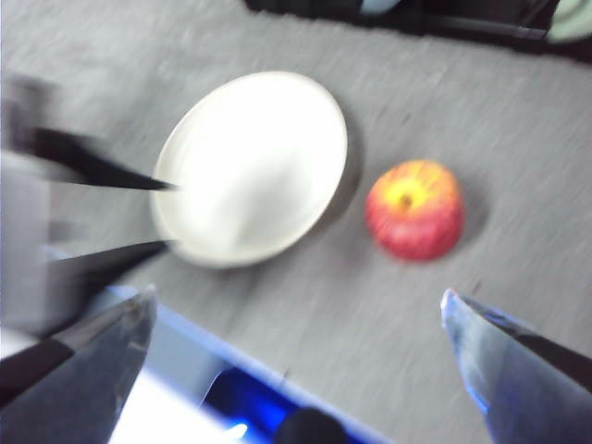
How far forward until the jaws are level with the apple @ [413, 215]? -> 155 millimetres
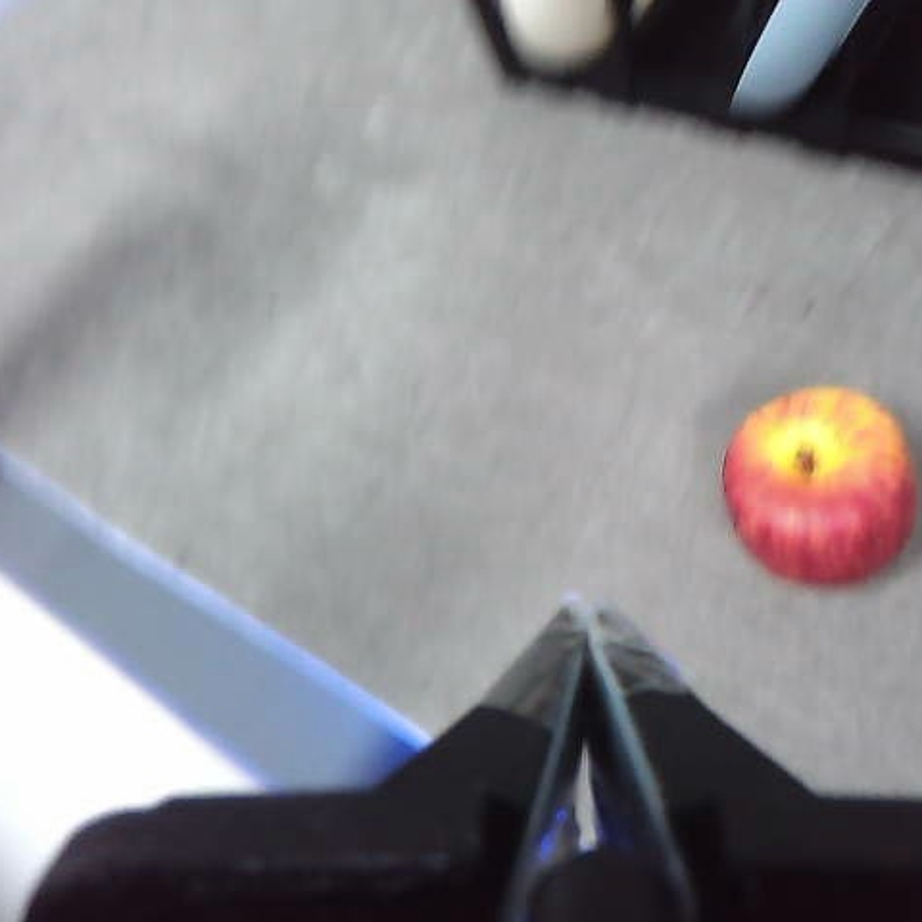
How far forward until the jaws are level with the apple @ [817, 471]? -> 171 millimetres
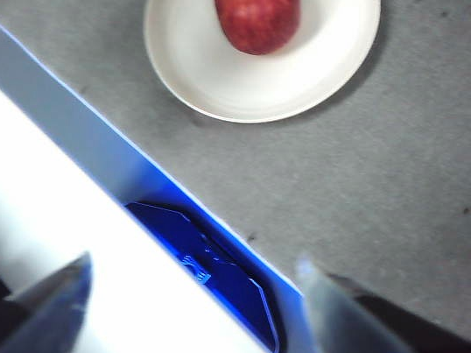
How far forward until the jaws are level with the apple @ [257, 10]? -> 214 millimetres
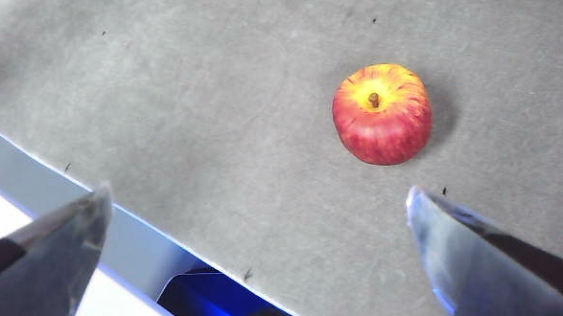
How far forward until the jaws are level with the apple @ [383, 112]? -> 162 millimetres
